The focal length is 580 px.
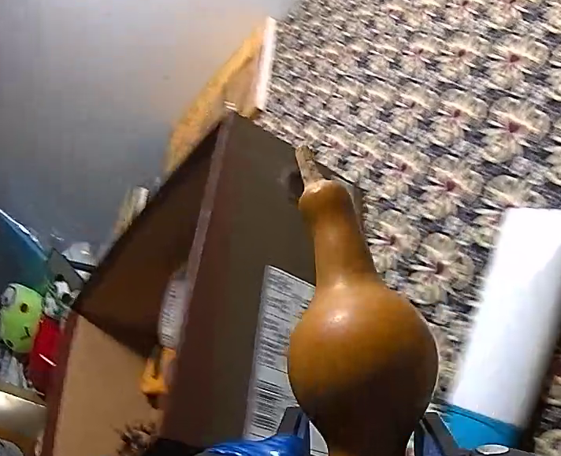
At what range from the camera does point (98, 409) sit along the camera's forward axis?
0.52 meters

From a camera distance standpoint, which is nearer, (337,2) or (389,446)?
(389,446)

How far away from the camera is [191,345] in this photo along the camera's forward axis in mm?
260

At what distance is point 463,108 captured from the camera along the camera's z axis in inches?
12.99

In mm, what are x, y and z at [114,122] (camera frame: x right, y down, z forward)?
(-259, -165, 879)

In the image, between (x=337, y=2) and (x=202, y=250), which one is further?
(x=337, y=2)

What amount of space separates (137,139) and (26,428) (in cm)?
55.6

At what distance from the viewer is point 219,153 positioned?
0.33 metres

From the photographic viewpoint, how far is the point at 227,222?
305 mm

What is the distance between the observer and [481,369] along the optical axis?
0.715 feet

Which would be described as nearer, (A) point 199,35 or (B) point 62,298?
(A) point 199,35

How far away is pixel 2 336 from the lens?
1.03m

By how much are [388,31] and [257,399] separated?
12.62 inches

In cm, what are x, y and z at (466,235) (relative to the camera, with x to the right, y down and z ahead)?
(9.4, 0.3, 28.8)

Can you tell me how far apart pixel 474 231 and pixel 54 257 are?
83.6cm

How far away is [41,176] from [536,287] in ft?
3.07

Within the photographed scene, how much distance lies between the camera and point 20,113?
0.87m

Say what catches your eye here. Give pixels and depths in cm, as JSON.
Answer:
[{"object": "tube", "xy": [515, 320], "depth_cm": 21.5}, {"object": "gourd", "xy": [362, 351], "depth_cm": 12.0}]
